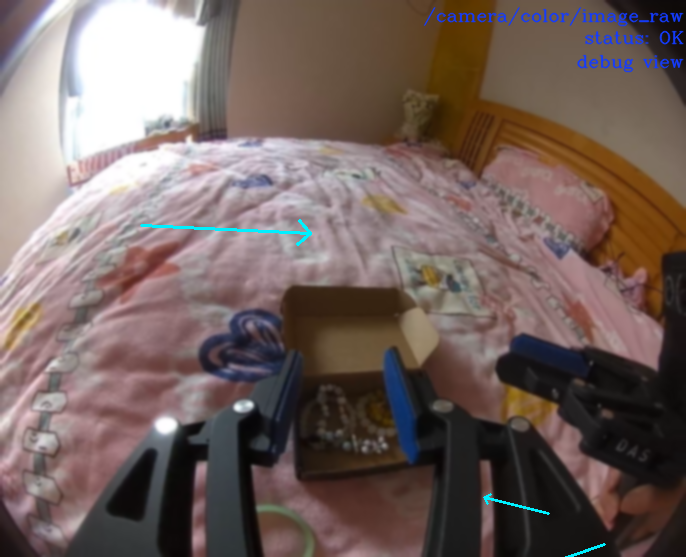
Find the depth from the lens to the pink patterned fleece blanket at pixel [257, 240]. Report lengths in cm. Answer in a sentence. The photo places the pink patterned fleece blanket at pixel [257, 240] at a depth of 46.1 centimetres.
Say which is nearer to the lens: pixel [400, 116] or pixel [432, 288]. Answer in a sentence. Comparing pixel [400, 116] and pixel [432, 288], the smaller distance from the camera belongs to pixel [432, 288].
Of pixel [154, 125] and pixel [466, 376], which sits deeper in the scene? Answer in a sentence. Out of pixel [154, 125] and pixel [466, 376], the one further from the camera is pixel [154, 125].
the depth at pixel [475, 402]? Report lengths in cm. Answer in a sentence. The distance from the camera to pixel [475, 402] is 28.0 centimetres.
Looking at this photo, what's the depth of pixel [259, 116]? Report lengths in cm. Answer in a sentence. Pixel [259, 116] sits 148.5 centimetres from the camera.
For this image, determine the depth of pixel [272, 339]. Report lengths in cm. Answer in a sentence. The depth of pixel [272, 339] is 31.2 centimetres.
